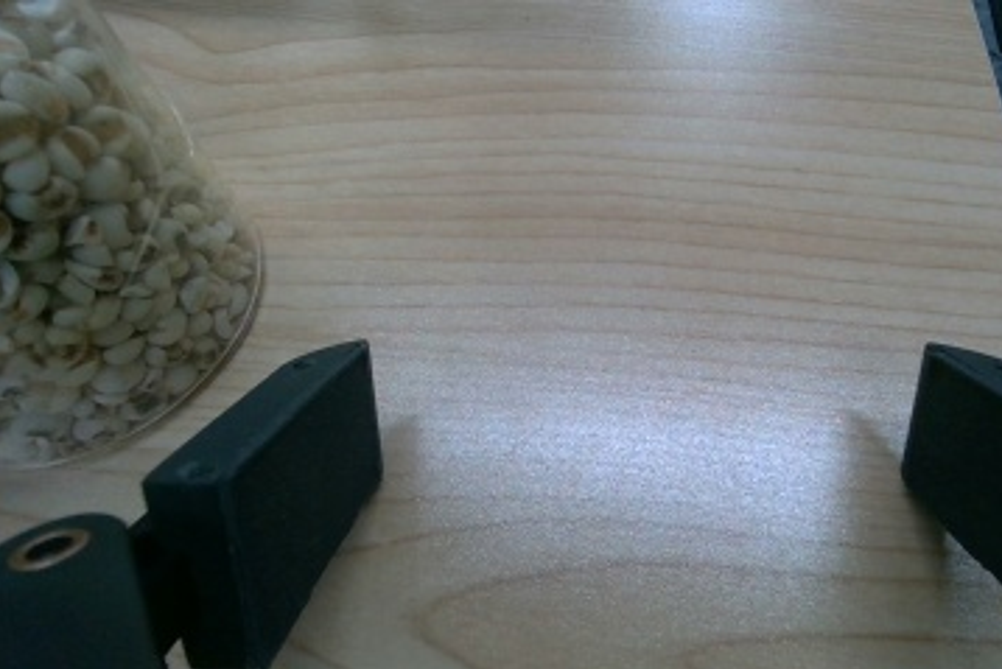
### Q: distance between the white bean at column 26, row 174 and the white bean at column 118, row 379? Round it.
0.03 metres.

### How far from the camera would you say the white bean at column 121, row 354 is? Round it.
0.09 metres.

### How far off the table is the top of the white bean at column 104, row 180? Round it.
0.04 metres.

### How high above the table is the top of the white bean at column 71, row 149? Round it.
0.04 metres.

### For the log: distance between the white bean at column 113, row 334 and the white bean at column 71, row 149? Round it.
0.03 metres.

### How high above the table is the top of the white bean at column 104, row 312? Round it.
0.03 metres.

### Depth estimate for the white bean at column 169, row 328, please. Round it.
0.09 metres.

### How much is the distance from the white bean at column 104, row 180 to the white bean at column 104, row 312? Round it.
0.02 metres.

